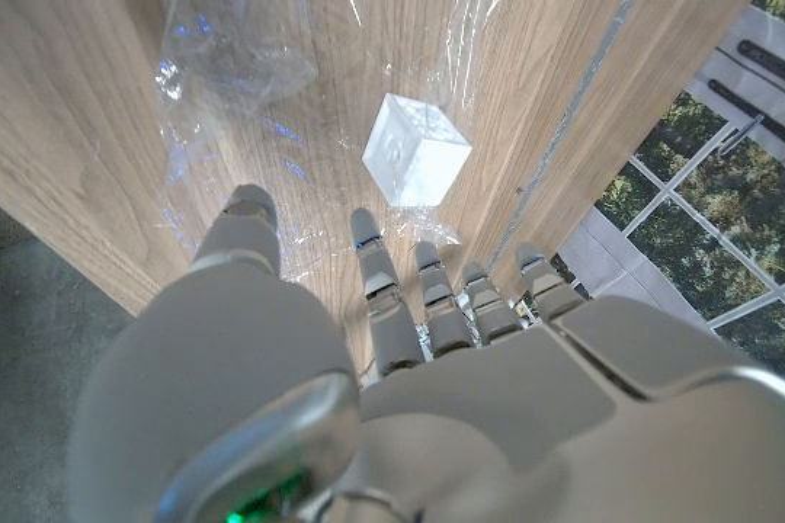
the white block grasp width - 7.2 centimetres.
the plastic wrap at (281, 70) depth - 18.7 centimetres.
